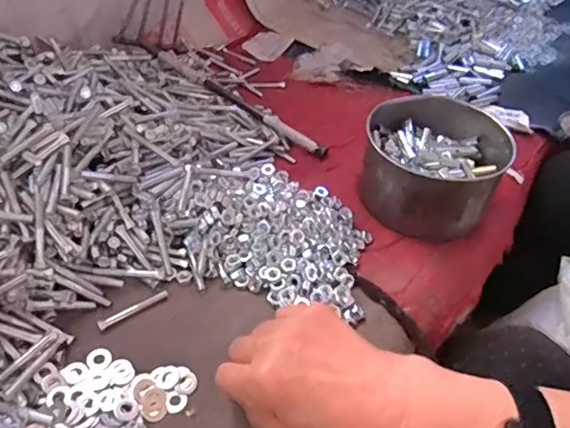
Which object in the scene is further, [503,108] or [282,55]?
[282,55]

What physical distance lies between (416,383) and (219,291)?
7.46 inches

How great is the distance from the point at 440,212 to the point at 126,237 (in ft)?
0.925

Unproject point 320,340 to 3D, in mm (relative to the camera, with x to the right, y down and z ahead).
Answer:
(22, 76, 303)

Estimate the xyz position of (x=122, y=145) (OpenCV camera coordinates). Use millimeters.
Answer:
(-150, -63, 462)

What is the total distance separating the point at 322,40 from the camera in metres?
0.811

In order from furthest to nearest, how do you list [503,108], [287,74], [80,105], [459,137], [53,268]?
[287,74] → [503,108] → [459,137] → [80,105] → [53,268]

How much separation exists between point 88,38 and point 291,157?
30.1cm

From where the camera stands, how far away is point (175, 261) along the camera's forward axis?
17.37 inches

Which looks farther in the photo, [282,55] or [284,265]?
[282,55]

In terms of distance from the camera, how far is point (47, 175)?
412mm

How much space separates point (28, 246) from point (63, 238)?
28 millimetres

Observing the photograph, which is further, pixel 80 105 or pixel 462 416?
pixel 80 105

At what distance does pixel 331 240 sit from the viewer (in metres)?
0.460

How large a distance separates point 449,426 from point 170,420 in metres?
0.184

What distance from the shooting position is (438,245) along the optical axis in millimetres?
492

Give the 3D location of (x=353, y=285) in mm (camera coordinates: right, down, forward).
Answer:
(58, 61, 427)

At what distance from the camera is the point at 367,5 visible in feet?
3.038

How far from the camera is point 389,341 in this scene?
0.398 m

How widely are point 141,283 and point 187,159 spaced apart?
0.141 meters

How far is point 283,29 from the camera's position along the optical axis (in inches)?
32.43

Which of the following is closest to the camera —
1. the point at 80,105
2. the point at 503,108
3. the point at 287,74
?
the point at 80,105

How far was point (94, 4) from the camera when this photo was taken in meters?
0.618
